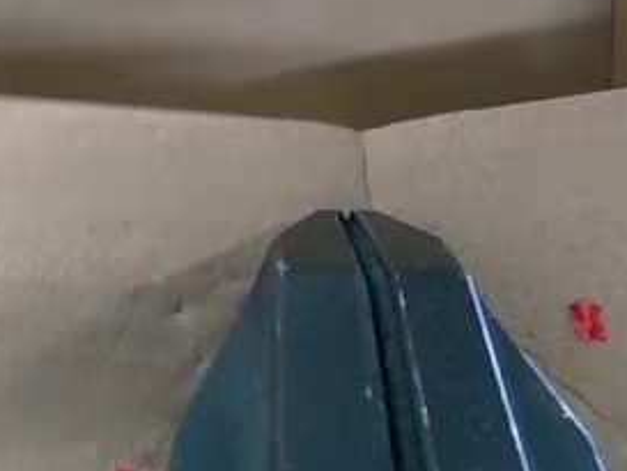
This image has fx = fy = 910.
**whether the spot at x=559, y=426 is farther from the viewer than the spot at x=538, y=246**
No

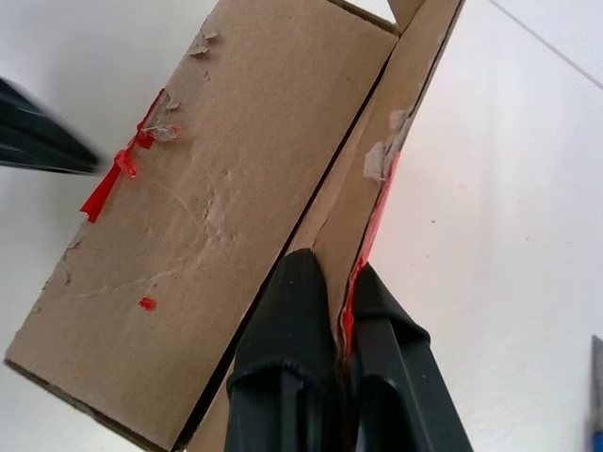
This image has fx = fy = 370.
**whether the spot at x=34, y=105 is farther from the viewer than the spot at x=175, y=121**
Yes

